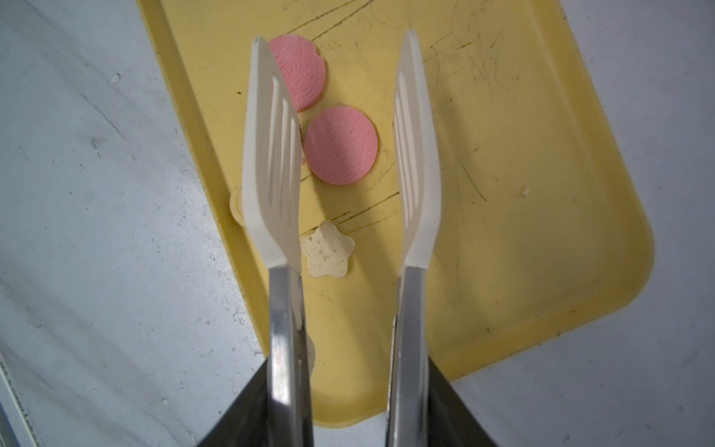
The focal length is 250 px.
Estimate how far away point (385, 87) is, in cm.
15.1
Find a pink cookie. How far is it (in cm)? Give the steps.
Pixel: (341, 137)
Opposite edges: (333, 184), (348, 107)
Apparent size = √((348 - 333)² + (184 - 107)²) = 78 px
Actual size ≈ 4.3 cm
Depth = focal length · actual size / apparent size = 250 · 4.3 / 78 = 13.8 cm
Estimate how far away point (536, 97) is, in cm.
15.0
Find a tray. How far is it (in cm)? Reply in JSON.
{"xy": [542, 258], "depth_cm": 14.8}
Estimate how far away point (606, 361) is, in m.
0.149
